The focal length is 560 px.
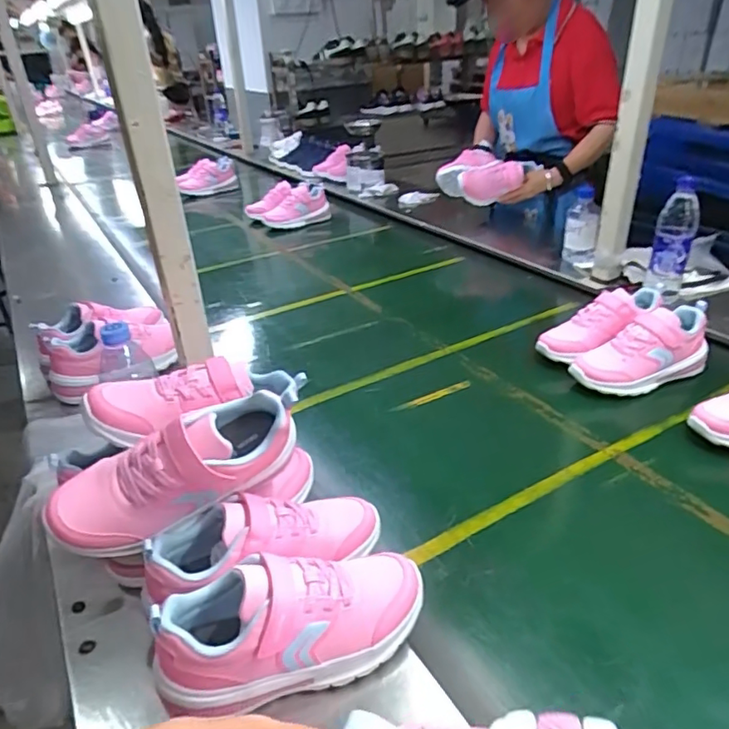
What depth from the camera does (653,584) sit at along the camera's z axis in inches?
22.85

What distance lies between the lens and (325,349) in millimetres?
1086

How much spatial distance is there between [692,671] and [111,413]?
1.995 ft

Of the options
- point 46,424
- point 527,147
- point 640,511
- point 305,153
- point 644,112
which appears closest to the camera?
point 640,511

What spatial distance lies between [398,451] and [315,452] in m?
0.119

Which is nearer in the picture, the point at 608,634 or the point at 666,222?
the point at 608,634

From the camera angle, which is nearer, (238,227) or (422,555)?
(422,555)

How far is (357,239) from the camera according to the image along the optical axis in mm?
1828

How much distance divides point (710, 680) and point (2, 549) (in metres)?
0.782

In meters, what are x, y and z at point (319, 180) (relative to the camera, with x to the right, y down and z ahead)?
(-0.185, -0.751, 2.299)

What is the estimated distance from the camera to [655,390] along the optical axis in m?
0.903

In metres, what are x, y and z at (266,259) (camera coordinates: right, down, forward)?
(-0.270, -0.290, 1.557)

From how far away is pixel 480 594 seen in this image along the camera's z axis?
0.591 meters

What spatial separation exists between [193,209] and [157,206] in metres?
1.612

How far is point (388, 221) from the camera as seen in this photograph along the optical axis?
1.859 meters

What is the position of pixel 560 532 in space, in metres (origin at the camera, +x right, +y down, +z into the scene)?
(0.225, 0.194, 0.649)

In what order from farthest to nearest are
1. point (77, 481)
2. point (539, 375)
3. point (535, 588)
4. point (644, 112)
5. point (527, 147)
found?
point (527, 147)
point (644, 112)
point (539, 375)
point (535, 588)
point (77, 481)

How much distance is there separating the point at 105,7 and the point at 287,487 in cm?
54.0

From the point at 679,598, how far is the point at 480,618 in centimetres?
20.1

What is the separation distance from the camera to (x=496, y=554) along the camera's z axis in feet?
2.071

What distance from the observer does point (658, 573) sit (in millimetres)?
592

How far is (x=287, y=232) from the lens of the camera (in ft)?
5.997

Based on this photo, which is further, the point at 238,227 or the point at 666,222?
the point at 238,227
